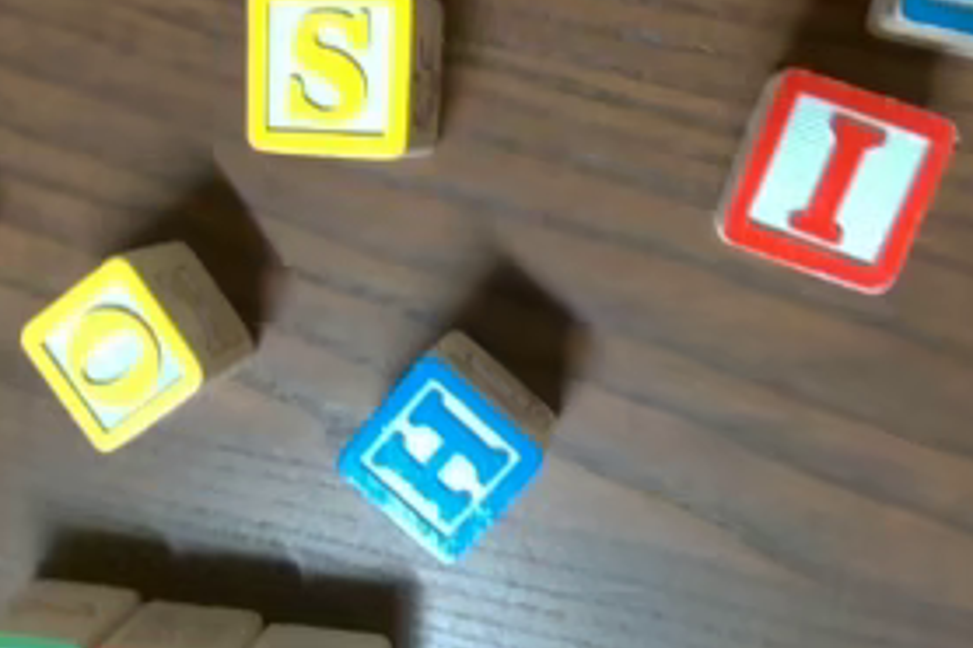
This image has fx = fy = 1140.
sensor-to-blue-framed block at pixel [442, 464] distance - 216mm
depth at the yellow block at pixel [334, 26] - 198mm
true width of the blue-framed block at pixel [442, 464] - 30mm
